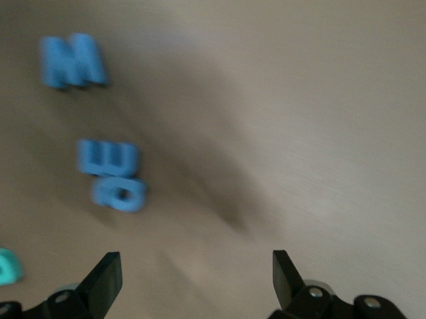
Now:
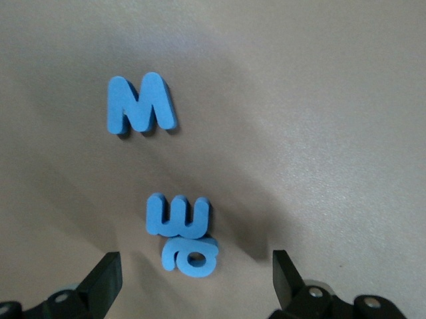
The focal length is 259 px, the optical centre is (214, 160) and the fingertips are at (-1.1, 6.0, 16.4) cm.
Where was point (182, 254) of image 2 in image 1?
[110, 190]
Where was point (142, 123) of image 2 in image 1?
[72, 77]
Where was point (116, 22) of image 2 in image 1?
out of view
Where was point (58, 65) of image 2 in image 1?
out of view
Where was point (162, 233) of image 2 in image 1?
[91, 171]
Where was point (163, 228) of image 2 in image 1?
[92, 167]
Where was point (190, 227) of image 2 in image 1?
[116, 166]
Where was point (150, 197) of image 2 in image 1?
[80, 140]
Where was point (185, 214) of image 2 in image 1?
[112, 155]
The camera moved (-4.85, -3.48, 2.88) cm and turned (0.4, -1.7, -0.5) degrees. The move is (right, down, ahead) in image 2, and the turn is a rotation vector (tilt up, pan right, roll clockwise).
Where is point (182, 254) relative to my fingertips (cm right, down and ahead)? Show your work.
Match in image 1: (110, 190)
Lens distortion: small
Without the rotation = (110, 190) rotated by (-0.4, 1.7, 0.5) degrees = (118, 191)
Shift in x = 118 - 182 = -64 px
Pixels from centre = 118 - 214 = -96 px
Depth = (focal length × move right - pixels from centre × move ahead) / shift = (259 × (-4.85) - (-96) × 2.88) / (-64) = (-1256.15 - (-276.48)) / (-64) = -979.67 / (-64) = 15.3 cm
Right of the camera = (x - centre x) × depth / focal length = (182 - 214) × 15.3 / 259 = -1.9 cm
Down from the camera = (y - centre y) × depth / focal length = (254 - 160) × 15.3 / 259 = 5.6 cm
Offset = (right, down, depth) - fingertips = (-1.9, 5.6, 15.3) - (-1.1, 6.0, 16.4) = (-0.8, -0.4, -1.1) cm
Between the fingers? yes
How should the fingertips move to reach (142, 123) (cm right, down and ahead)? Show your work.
Match in image 1: (72, 77)
Lens distortion: small
Without the rotation = (72, 77) rotated by (-0.4, 1.7, 0.5) degrees = (83, 79)
Shift in x = 83 - 142 = -59 px
Pixels from centre = 83 - 214 = -131 px
Depth = (focal length × move right - pixels from centre × move ahead) / shift = (259 × (-4.85) - (-131) × 2.88) / (-59) = (-1256.15 - (-377.28)) / (-59) = -878.87 / (-59) = 14.9 cm
Right of the camera = (x - centre x) × depth / focal length = (142 - 214) × 14.9 / 259 = -4.1 cm
Down from the camera = (y - centre y) × depth / focal length = (123 - 160) × 14.9 / 259 = -2.1 cm
Offset = (right, down, depth) - fingertips = (-4.1, -2.1, 14.9) - (-1.1, 6.0, 16.4) = (-3.0, -8.1, -1.5) cm
Between the fingers? no
